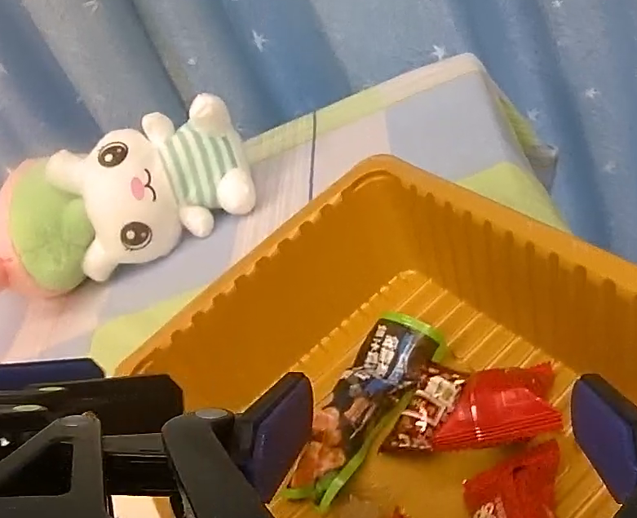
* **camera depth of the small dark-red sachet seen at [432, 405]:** 28cm
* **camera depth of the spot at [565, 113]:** 75cm
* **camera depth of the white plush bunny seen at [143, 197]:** 52cm
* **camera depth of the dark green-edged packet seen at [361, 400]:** 29cm
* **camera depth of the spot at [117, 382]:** 18cm
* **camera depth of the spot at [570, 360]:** 27cm
